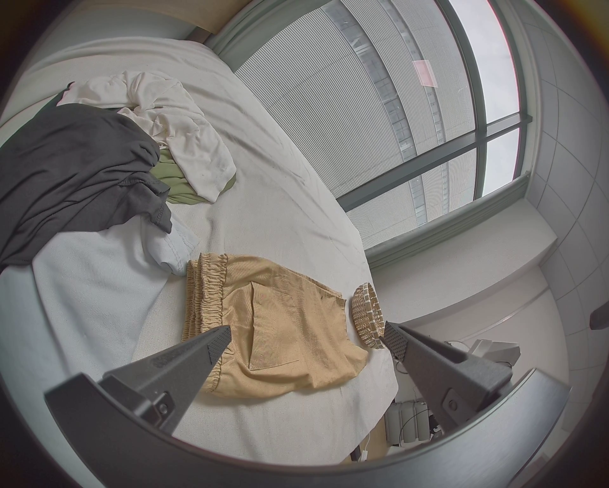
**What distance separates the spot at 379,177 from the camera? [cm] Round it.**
135

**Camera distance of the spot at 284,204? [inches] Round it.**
19

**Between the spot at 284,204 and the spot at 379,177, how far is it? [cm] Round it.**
124

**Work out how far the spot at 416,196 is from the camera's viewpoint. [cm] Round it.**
139

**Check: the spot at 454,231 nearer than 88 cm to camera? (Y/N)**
N.

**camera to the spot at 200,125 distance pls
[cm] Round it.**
23

